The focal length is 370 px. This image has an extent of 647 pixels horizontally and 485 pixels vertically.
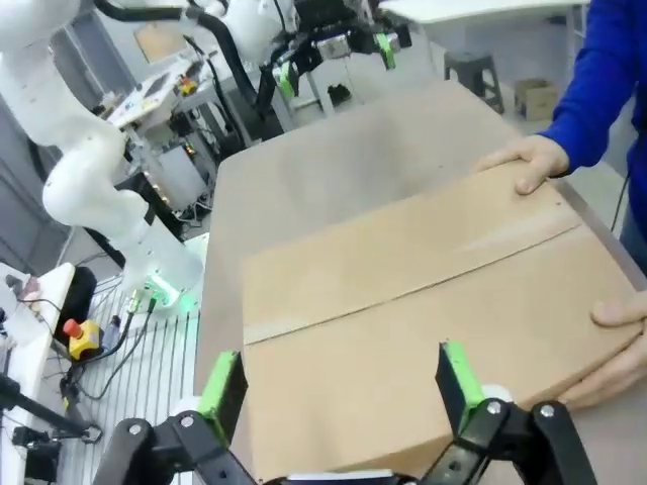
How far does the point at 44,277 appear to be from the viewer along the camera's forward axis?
0.853 m

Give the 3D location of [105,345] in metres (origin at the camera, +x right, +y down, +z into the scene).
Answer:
(-0.500, 0.215, 0.715)

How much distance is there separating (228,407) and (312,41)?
332mm

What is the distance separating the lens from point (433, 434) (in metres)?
0.222

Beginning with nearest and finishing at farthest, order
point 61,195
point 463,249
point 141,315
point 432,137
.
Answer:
point 463,249
point 61,195
point 432,137
point 141,315

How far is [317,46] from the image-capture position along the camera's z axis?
318 millimetres

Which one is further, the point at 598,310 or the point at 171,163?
the point at 171,163

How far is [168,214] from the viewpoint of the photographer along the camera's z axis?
6.551 ft

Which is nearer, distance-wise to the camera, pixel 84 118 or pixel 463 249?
pixel 463 249

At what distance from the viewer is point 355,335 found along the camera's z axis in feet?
0.975

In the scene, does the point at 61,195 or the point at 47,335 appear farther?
the point at 47,335

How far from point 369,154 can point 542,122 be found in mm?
1888

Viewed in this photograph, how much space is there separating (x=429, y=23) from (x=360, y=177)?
1.008 metres

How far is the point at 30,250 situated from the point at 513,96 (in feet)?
13.053

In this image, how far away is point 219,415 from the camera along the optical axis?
107 millimetres

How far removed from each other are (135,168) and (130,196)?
1.743 metres

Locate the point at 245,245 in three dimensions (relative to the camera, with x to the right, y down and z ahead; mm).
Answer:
(-130, -10, 591)

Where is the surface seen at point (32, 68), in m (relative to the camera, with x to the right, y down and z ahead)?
(-0.446, -0.280, 0.377)

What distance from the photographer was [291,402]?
0.889 ft

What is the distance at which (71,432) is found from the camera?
0.453 m

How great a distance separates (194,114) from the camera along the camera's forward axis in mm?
1886

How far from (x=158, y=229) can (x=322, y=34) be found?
524 mm

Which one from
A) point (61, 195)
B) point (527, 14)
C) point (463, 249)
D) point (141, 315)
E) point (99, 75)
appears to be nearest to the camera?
point (463, 249)
